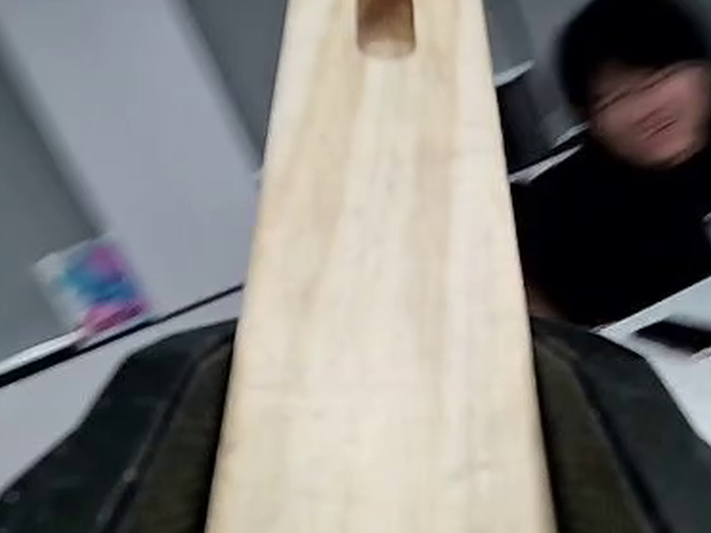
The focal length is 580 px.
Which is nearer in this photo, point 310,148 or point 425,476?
point 425,476

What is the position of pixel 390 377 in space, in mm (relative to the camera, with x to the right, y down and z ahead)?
(5, 15, 75)

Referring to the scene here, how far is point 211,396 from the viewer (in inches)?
2.80

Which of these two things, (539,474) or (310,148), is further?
(310,148)

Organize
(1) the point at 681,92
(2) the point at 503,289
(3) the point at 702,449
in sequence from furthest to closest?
(1) the point at 681,92
(2) the point at 503,289
(3) the point at 702,449

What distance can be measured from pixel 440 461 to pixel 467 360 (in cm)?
1.4

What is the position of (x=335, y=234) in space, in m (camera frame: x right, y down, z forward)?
(-0.003, -0.005, 0.086)

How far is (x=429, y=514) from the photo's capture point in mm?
66

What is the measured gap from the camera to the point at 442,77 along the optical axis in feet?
0.324

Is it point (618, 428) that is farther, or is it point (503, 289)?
point (503, 289)

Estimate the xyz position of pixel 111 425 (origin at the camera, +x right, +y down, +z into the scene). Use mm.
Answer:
(-26, 17, 60)

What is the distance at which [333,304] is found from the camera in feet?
0.265

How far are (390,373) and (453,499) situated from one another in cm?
1.8

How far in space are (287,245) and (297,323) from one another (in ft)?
0.042

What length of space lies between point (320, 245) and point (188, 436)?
3.4cm

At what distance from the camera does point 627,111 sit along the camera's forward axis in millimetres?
909

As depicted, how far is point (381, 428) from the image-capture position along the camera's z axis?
0.071 m

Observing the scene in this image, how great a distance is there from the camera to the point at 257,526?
6.5 cm

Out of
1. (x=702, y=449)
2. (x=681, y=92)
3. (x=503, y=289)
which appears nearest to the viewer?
(x=702, y=449)

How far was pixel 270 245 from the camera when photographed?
86mm

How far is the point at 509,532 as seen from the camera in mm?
65

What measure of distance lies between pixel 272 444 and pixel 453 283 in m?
0.033

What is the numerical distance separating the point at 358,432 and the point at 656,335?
834mm
